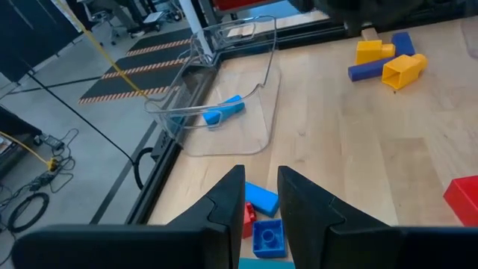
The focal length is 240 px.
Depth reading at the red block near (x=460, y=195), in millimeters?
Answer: ~219 millimeters.
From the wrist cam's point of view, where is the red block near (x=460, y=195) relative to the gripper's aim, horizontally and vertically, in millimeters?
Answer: 190 millimeters right; 70 millimeters down.
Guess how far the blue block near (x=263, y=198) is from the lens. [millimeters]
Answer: ~289 millimeters.
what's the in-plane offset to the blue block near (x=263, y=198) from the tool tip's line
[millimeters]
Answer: 16 millimeters right; 112 millimeters down.
